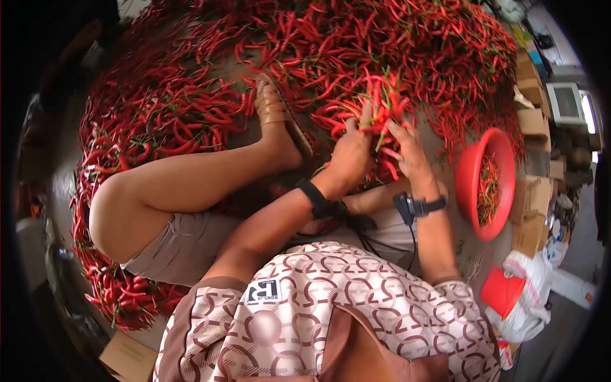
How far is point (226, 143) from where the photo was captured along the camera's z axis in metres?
0.430

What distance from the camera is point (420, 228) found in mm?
338

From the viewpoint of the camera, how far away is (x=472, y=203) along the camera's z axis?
0.496 meters

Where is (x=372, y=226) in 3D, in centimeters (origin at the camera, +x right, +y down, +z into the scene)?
(13.9, 6.9, 43.6)

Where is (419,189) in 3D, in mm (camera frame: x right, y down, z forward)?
(198, -14, 324)

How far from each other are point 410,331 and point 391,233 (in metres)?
0.313

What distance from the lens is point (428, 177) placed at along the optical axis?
1.009 feet

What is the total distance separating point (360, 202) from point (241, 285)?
358 mm

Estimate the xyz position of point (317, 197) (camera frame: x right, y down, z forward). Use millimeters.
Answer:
(7, 1, 313)

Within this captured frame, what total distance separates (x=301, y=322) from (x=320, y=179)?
225 mm

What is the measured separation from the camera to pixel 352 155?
0.324 metres

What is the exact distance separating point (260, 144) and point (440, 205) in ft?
1.226

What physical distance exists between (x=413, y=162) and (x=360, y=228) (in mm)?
197

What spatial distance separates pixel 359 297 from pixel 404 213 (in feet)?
0.806

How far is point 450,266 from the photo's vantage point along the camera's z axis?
11.00 inches

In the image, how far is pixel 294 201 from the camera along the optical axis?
0.302 metres

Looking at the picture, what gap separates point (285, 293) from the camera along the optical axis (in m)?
0.180

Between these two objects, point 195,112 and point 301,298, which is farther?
point 195,112

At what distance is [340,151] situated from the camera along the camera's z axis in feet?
1.139
